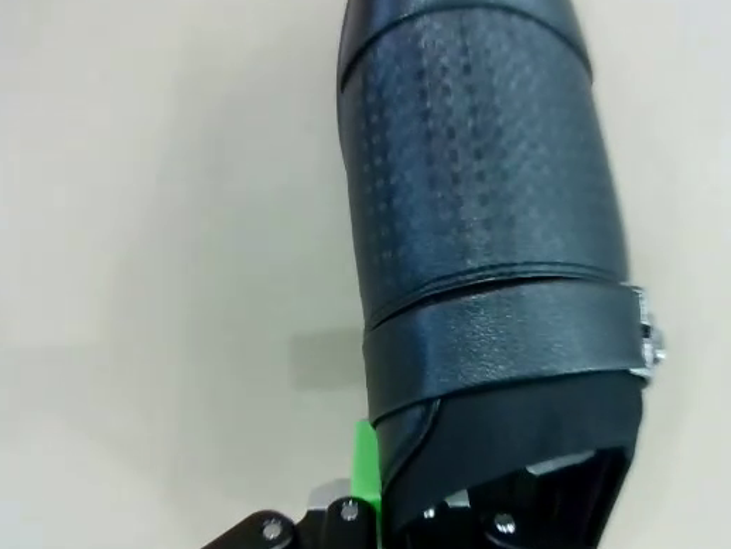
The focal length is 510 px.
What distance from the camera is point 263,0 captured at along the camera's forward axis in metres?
0.20

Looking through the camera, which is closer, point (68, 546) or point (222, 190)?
point (222, 190)

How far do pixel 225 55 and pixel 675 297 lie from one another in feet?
0.80

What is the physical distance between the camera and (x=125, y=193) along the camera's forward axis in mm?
215

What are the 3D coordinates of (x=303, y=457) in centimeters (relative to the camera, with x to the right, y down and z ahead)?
(-3.2, 9.3, 24.9)

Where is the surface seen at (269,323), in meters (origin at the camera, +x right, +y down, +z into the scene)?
(-0.044, 0.022, 0.231)

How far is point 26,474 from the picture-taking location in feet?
0.83

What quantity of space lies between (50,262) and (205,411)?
0.358 ft

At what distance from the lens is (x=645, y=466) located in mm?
255

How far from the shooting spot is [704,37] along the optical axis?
0.20 m

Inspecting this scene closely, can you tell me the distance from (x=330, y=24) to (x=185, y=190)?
0.310ft

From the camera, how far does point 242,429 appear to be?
244mm

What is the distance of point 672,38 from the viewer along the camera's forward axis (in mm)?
199

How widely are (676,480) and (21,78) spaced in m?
0.43

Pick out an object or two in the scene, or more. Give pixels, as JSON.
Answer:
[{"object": "shoe", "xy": [488, 228]}]

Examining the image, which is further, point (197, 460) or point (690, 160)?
point (197, 460)

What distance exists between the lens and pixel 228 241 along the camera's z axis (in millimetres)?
222
